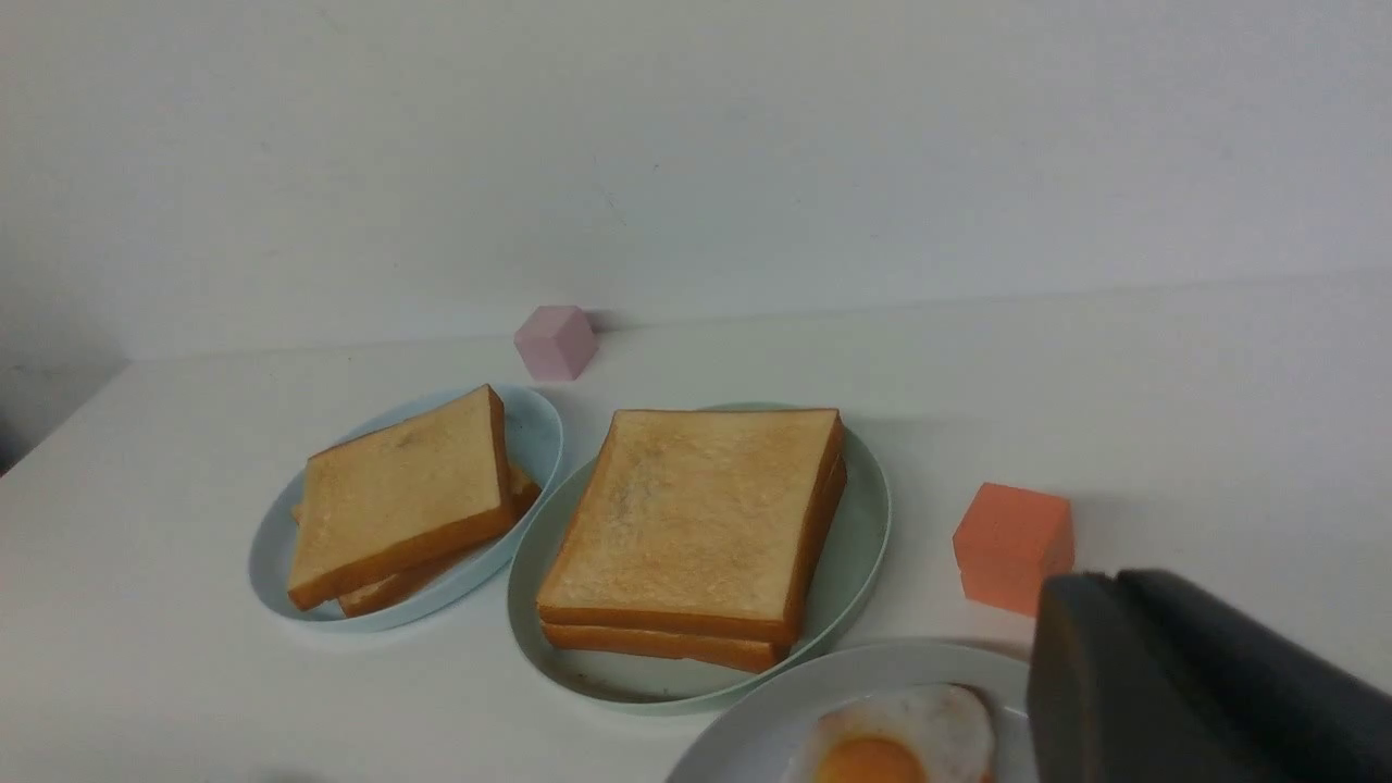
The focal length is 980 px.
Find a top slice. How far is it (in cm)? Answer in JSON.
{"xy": [688, 545], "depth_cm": 42.4}
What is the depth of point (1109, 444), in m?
0.457
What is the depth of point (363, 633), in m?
0.507
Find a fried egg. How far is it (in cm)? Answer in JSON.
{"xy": [910, 735], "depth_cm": 35.8}
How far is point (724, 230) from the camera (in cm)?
60.1
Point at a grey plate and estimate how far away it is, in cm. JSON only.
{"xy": [742, 748], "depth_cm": 37.7}
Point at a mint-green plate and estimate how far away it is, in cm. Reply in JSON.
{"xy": [645, 686], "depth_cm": 42.3}
